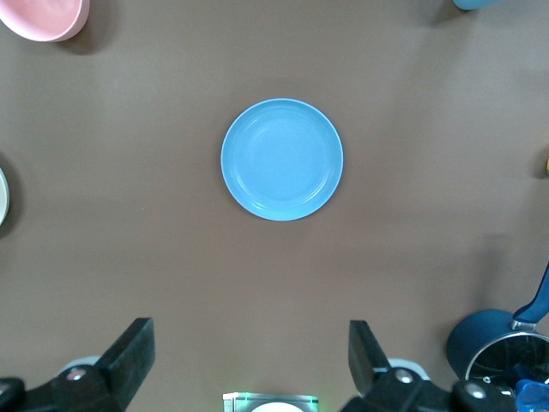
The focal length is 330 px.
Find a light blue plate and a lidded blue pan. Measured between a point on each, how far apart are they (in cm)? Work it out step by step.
Light blue plate: at (282, 159), depth ≈ 56.0 cm
Lidded blue pan: at (497, 353), depth ≈ 55.5 cm
Offset in the image plane ≈ 48.8 cm
Depth offset = 56.0 - 55.5 = 0.5 cm
Total distance = √(offset in the image plane² + depth offset²) = √(48.8² + 0.5²) = 48.8 cm
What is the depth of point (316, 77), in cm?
53.2
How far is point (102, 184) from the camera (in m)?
0.583
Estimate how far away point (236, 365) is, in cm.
65.8
